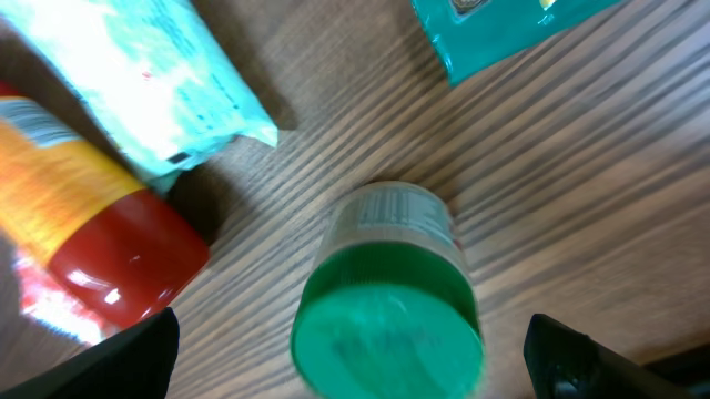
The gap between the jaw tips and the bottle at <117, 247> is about 5 inches.
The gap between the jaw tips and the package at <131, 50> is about 5 inches.
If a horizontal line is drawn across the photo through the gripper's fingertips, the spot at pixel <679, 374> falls below it.
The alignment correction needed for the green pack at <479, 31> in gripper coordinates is 2 inches to the right and 3 inches up.
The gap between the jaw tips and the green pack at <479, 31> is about 5 inches.
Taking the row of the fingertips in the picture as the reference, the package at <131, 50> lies above it.
